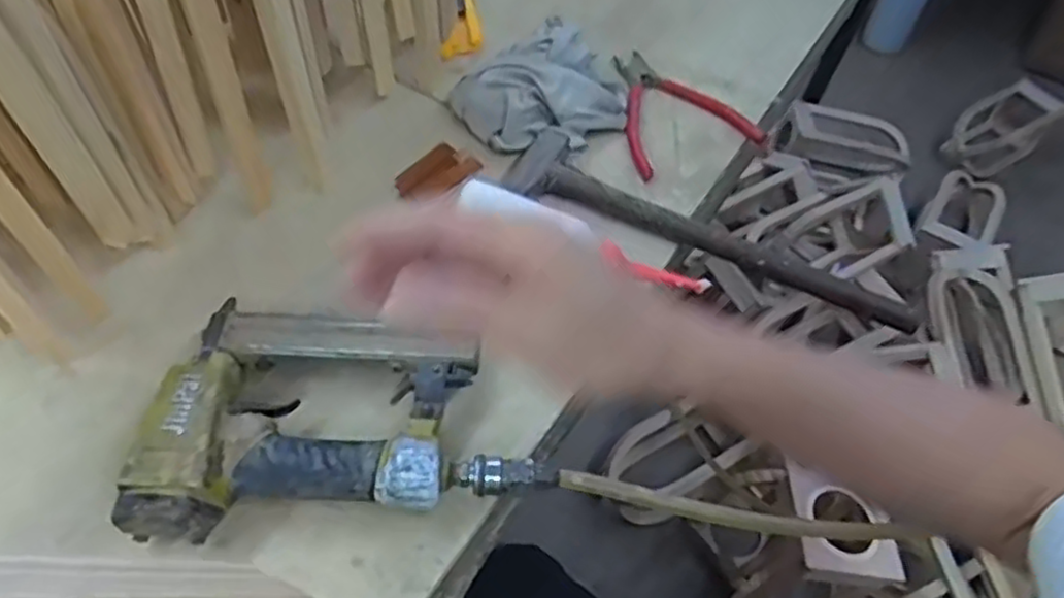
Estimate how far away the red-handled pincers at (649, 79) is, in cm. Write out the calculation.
Opposite edges: (635, 168), (766, 132)
True span: about 11.9 cm
Span in the image = sqrt((766 - 635)^2 + (168 - 132)^2) = 136 px
Focal length: about 740 px
Depth = focal length * true span / span in the image = 740 * 11.9 / 136 = 64.8 cm
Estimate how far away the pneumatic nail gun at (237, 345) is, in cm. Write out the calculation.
Opposite edges: (114, 521), (478, 352)
True span: about 24.1 cm
Span in the image = sqrt((478 - 114)^2 + (521 - 352)^2) = 401 px
Depth = focal length * true span / span in the image = 740 * 24.1 / 401 = 44.5 cm
